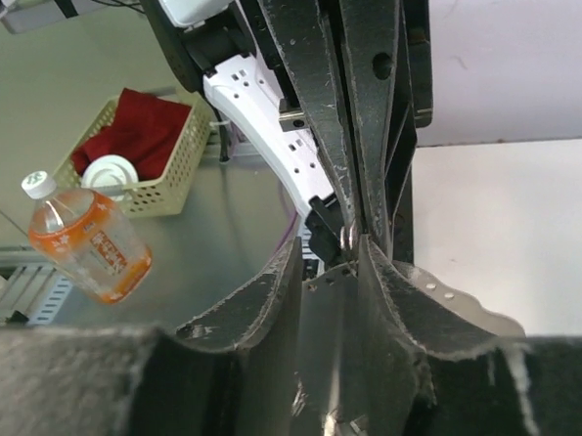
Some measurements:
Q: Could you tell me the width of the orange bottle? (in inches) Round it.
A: It's about 4 inches across.
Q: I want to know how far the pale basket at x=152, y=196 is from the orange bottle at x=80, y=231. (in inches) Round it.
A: Approximately 6 inches.
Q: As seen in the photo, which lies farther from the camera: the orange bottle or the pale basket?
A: That would be the pale basket.
